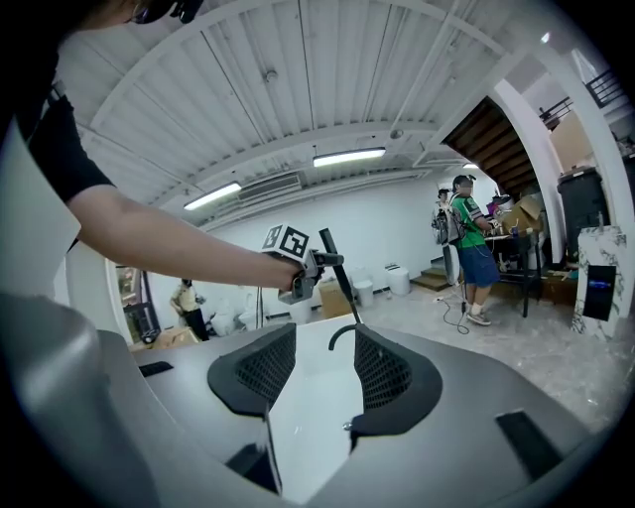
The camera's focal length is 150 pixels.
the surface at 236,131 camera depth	1.4 m
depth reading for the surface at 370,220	3.4 m
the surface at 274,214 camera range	3.4 m
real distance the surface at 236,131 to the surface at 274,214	2.1 m
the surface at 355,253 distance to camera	3.4 m
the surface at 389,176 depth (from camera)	3.0 m
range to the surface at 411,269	3.3 m
